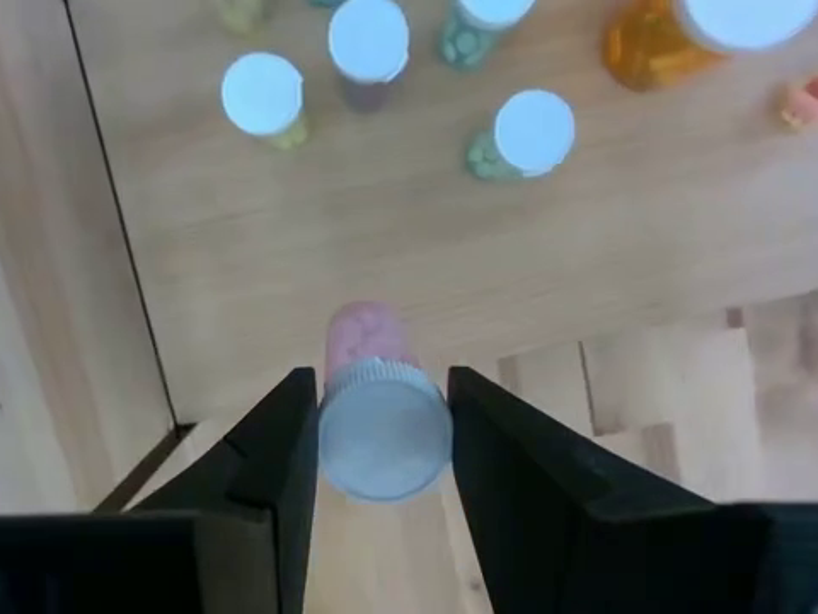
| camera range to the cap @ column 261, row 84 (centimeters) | 18 |
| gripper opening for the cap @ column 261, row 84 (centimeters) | 3 |
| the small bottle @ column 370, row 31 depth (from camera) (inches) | 7 |
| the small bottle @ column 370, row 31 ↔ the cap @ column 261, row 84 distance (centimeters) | 4 |
